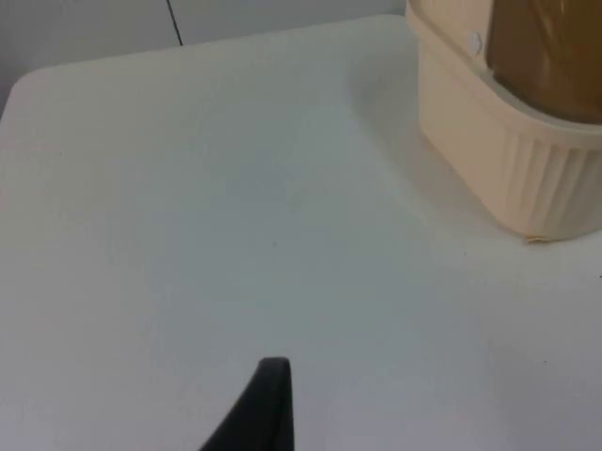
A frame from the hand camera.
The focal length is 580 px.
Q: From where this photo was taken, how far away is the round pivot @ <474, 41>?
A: 17.0 inches
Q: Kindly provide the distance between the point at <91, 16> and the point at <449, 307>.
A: 21.7 inches
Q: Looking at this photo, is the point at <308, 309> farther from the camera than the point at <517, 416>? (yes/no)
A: yes
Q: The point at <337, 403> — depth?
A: 16.0 inches
